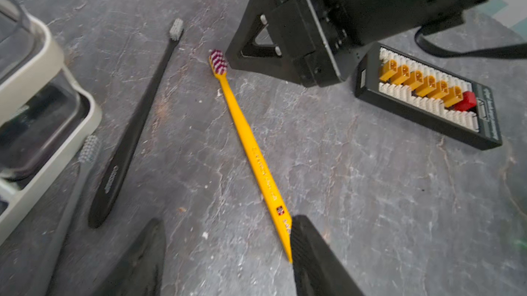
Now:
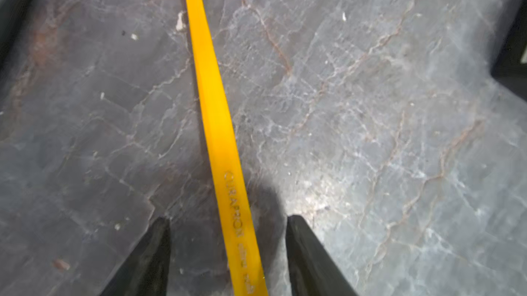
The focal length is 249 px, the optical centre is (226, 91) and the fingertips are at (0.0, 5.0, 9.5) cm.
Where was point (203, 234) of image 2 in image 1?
[247, 184]
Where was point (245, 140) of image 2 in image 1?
[257, 138]
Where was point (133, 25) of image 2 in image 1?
[199, 97]
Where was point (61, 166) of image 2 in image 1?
[176, 161]
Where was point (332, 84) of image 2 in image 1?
[289, 109]
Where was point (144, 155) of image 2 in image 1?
[213, 151]
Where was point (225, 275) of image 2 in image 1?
[261, 202]
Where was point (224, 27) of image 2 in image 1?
[238, 92]
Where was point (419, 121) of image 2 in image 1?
[331, 119]
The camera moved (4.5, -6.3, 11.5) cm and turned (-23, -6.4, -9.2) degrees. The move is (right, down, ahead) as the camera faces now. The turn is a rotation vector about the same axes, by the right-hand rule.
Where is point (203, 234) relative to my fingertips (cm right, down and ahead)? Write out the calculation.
Match in image 1: (247, 184)
Lens distortion: small
Corrected for the turn = (247, 184) rotated by (23, 6.4, 9.2) degrees = (267, 85)
Shift in y = 85 - 234 = -149 px
Pixels from centre = 85 - 91 = -6 px
Depth = (focal length * move down - pixels from centre * move ahead) / shift = (249 * (-6.3) - (-6) * 11.5) / (-149) = (-1568.7 - (-69)) / (-149) = -1499.7 / (-149) = 10.1 cm
Right of the camera ~ -0.9 cm
Down from the camera ~ 5.5 cm
From the fingertips = (right, down, depth) - fingertips = (-0.9, 5.5, 10.1) - (0.0, 5.0, 9.5) = (-0.9, 0.5, 0.6) cm
Between the fingers? yes
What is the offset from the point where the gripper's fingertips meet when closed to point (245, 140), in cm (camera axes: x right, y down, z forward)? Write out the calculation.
Match in image 1: (257, 138)
Lens distortion: small
Corrected for the turn = (257, 138) rotated by (23, 6.4, 9.2) degrees = (286, 44)
Shift in y = 44 - 140 = -96 px
Pixels from centre = 44 - 91 = -47 px
Depth = (focal length * move down - pixels from centre * move ahead) / shift = (249 * (-6.3) - (-47) * 11.5) / (-96) = (-1568.7 - (-540.5)) / (-96) = -1028.2 / (-96) = 10.7 cm
Right of the camera = (x - centre x) * depth / focal length = (245 - 226) * 10.7 / 249 = 0.8 cm
Down from the camera = (y - centre y) * depth / focal length = (140 - 91) * 10.7 / 249 = 2.1 cm
From the fingertips = (right, down, depth) - fingertips = (0.8, 2.1, 10.7) - (0.0, 5.0, 9.5) = (0.8, -2.9, 1.2) cm
Between the fingers? no
